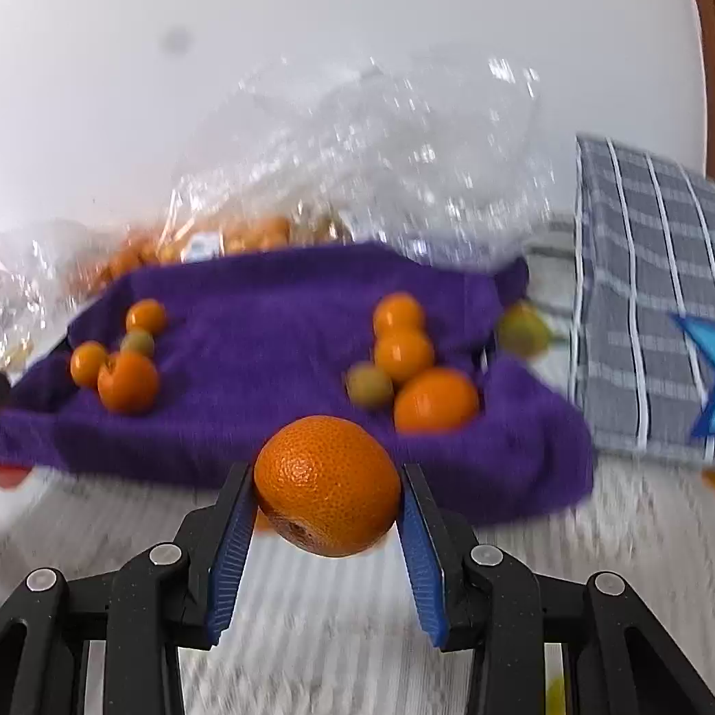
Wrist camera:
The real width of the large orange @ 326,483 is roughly 3.6 cm.
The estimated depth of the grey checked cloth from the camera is 23.3 cm.
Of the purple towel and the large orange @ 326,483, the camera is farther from the purple towel.
